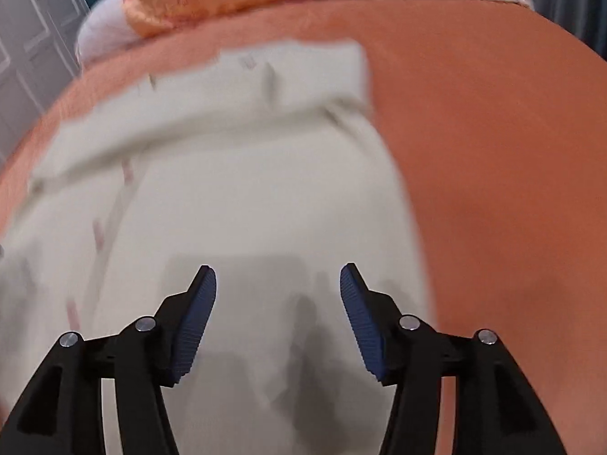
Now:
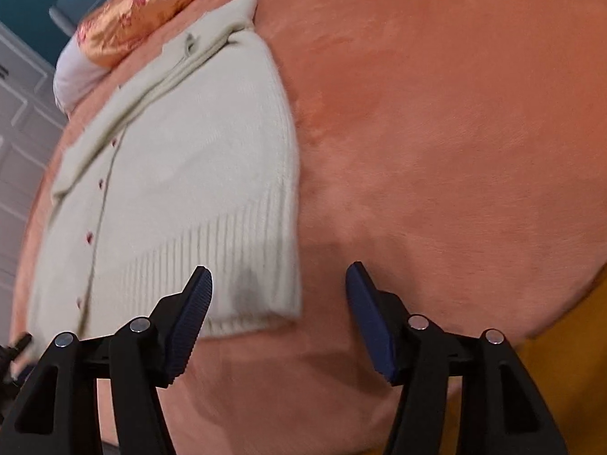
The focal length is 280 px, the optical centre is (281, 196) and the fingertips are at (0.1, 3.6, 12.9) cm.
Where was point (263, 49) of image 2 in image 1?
[389, 163]
